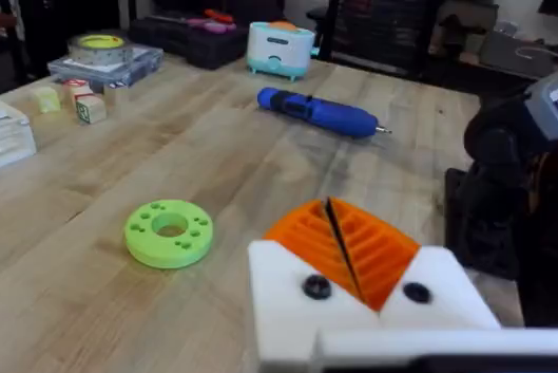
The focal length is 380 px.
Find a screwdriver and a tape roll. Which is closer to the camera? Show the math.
Screwdriver: pixel (345, 119), depth ≈ 60.5 cm
Tape roll: pixel (96, 49), depth ≈ 67.9 cm
Comparison: 60.5 < 67.9
Answer: screwdriver
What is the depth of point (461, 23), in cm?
167.6
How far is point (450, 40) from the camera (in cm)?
171.7
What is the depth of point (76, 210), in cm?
42.5
